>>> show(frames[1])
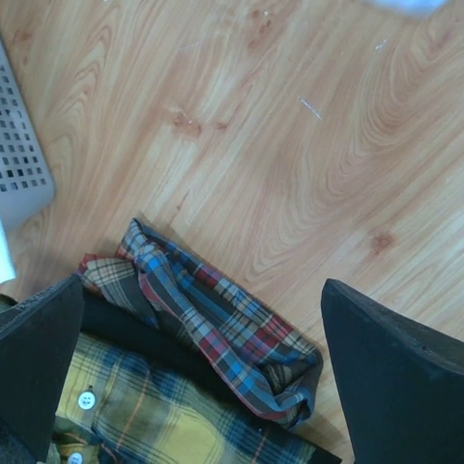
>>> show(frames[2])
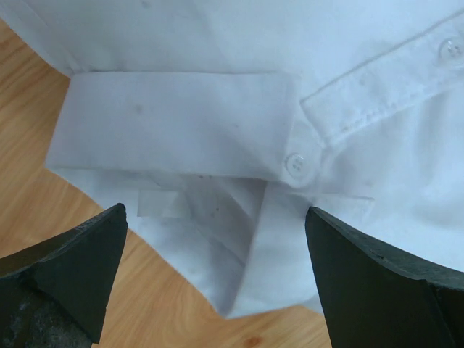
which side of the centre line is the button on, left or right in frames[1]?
Left.
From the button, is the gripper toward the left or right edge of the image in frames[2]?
Left.
